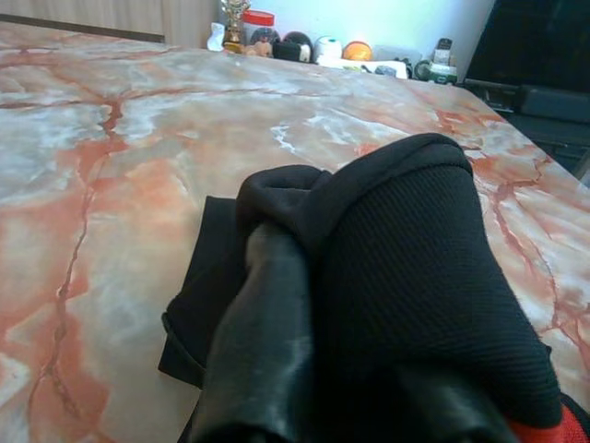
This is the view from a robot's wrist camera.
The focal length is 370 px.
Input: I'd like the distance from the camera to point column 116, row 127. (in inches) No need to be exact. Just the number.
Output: 13
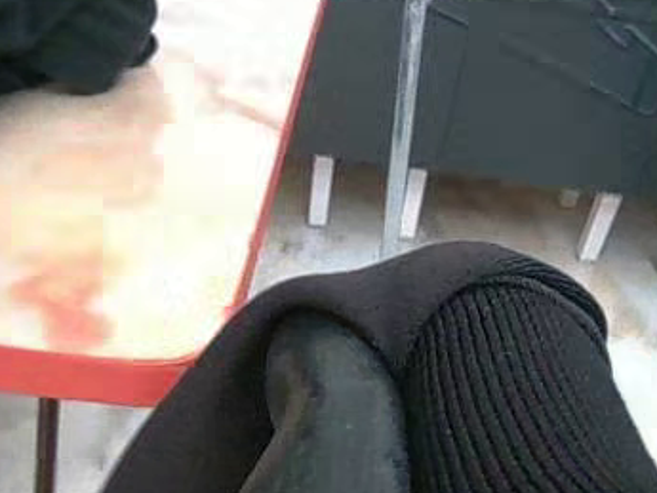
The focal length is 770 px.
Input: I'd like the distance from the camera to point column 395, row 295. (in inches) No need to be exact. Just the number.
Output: 4
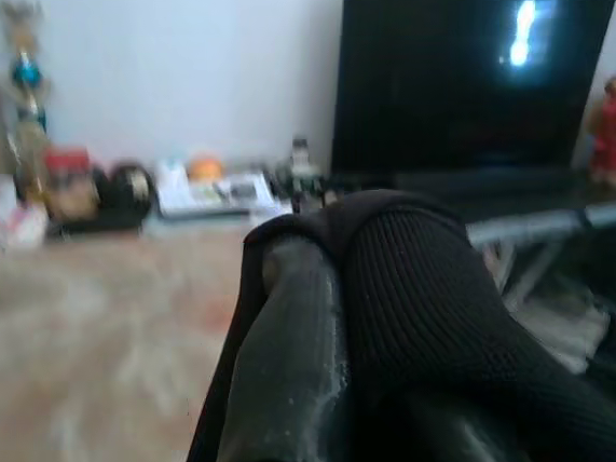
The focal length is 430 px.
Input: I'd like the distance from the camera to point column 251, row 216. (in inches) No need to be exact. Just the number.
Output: 40
